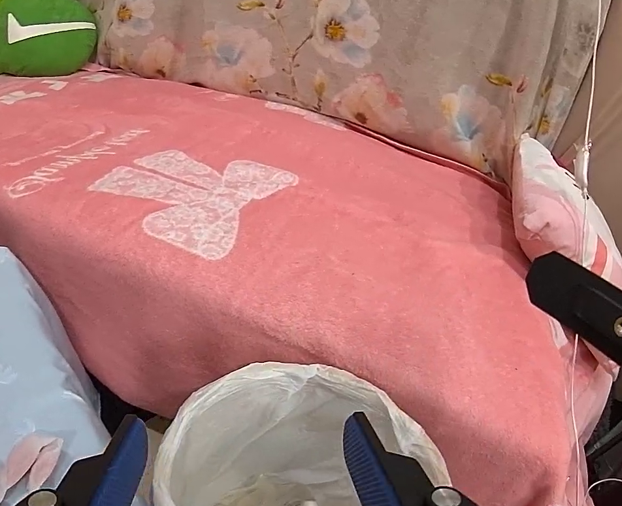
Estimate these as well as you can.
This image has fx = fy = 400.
Guess how far the spot at pixel <291, 245> is from the lens.
(1) 18.7 in
(2) 28.1 in
1

Please identify which of the spot at pixel <124, 84> and the spot at pixel <127, 199> is nearest the camera.
(1) the spot at pixel <124, 84>
(2) the spot at pixel <127, 199>
2

which is deeper the spot at pixel <317, 116> or the spot at pixel <475, 32>
(1) the spot at pixel <475, 32>
(2) the spot at pixel <317, 116>
2

Compare the depth of the spot at pixel <255, 396> and the spot at pixel <6, 496>; which is closer to the camera?
(1) the spot at pixel <6, 496>
(2) the spot at pixel <255, 396>
1

